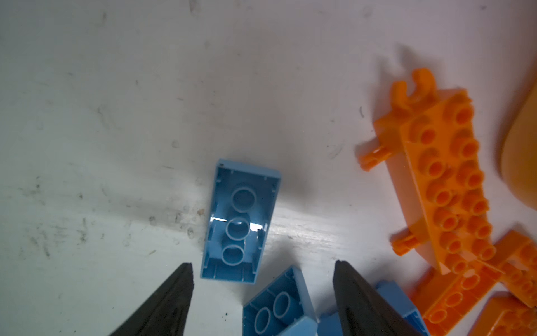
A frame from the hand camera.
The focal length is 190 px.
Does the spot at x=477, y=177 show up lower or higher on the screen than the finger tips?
higher
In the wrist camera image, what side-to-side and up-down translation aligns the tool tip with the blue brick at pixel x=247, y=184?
0.8 cm left and 3.6 cm up
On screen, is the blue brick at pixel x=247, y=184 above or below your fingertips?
above
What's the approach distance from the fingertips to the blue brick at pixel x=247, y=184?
2.1 cm
